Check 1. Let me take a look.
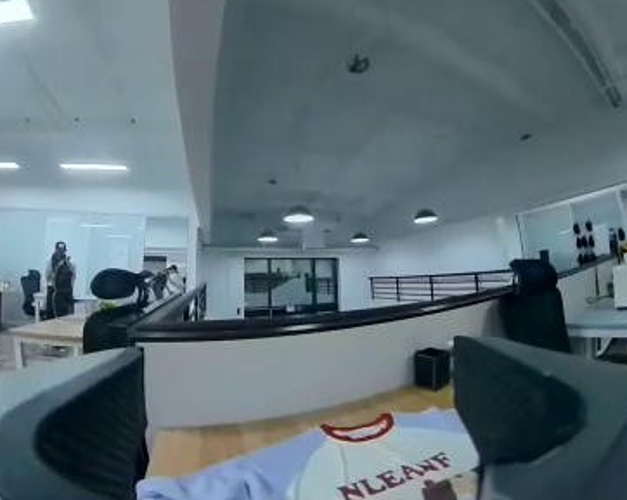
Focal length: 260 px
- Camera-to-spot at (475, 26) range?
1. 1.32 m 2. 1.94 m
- 2. 1.94 m
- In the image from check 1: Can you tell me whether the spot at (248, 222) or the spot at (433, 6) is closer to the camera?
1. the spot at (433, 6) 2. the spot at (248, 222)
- 1. the spot at (433, 6)
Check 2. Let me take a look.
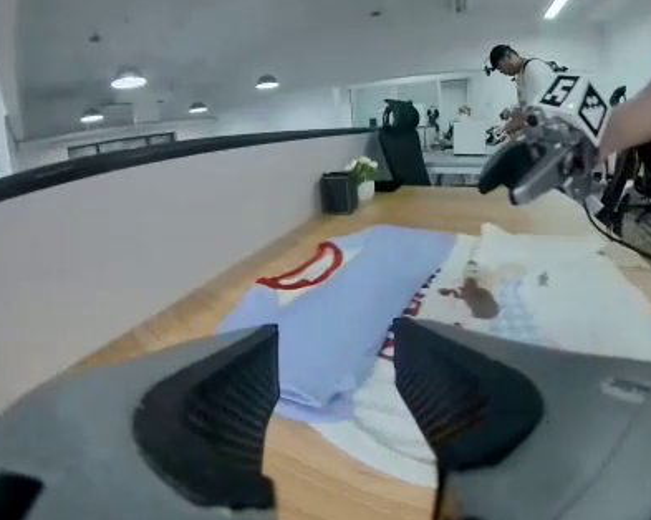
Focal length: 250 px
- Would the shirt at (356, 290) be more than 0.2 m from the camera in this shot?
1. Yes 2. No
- 1. Yes
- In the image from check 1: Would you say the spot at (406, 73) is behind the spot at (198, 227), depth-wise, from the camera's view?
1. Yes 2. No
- 2. No
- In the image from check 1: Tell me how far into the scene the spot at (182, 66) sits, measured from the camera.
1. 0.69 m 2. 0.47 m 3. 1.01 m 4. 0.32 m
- 3. 1.01 m
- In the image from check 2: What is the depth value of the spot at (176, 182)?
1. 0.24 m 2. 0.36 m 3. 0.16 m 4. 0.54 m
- 2. 0.36 m
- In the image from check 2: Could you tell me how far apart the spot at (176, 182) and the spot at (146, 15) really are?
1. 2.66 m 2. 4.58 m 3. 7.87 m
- 2. 4.58 m
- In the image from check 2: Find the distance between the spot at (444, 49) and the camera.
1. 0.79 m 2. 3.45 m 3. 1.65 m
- 2. 3.45 m
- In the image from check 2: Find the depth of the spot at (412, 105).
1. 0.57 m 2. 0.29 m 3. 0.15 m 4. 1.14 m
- 4. 1.14 m
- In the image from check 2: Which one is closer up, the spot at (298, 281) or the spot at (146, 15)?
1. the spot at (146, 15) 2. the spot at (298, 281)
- 2. the spot at (298, 281)
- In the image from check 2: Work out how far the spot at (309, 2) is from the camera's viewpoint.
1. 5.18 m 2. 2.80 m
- 2. 2.80 m
